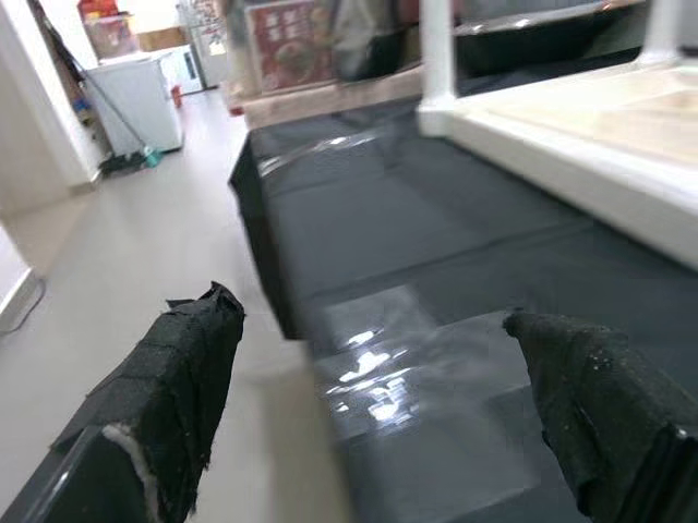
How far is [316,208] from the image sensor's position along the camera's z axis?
438mm

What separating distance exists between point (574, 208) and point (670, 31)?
1.455 feet

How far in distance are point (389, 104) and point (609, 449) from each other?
80.1 cm

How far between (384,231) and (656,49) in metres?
0.55

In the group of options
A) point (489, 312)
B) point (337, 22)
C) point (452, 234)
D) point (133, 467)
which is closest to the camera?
point (133, 467)

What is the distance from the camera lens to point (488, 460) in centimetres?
18.3

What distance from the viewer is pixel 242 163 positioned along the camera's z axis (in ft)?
2.66

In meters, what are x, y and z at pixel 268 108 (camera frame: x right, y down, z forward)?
(-0.208, -0.374, 1.084)

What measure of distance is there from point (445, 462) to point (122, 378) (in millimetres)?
153

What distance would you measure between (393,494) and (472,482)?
1.25 inches

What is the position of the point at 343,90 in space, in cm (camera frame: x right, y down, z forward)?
(-2.8, -43.2, 112.2)

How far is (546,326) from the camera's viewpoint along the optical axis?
92 mm

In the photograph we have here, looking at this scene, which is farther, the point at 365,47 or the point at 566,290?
the point at 365,47

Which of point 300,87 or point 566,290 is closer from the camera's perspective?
point 566,290

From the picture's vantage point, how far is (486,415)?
20.2 centimetres

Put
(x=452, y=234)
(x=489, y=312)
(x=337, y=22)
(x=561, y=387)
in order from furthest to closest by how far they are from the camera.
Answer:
(x=337, y=22) > (x=452, y=234) > (x=489, y=312) > (x=561, y=387)

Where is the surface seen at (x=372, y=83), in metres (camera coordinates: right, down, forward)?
(0.046, -0.456, 1.136)

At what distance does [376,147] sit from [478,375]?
41.8 centimetres

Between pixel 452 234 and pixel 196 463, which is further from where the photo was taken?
pixel 452 234

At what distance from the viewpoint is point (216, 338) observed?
0.292 ft

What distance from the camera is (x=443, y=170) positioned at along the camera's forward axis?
1.570 feet

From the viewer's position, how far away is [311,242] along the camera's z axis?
0.38 meters

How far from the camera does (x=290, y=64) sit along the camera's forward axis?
3.576ft
